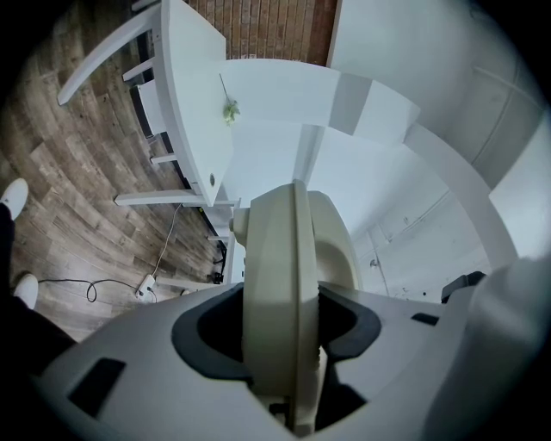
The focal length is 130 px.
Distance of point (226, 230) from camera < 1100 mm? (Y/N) N.
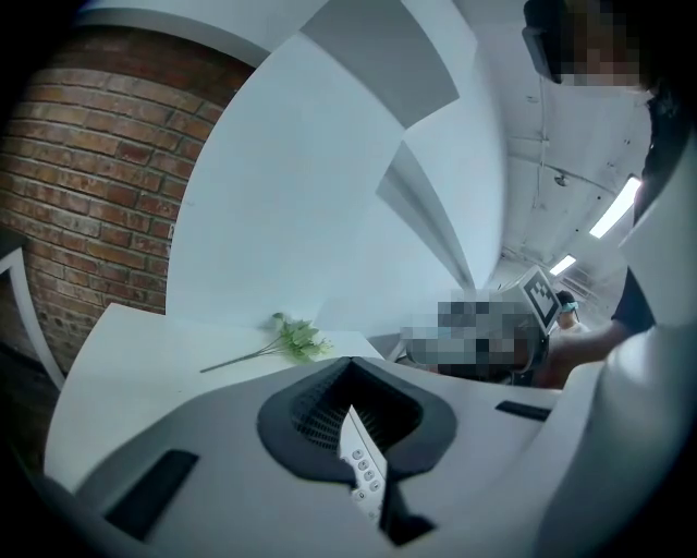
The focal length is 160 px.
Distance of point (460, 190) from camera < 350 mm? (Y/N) N.
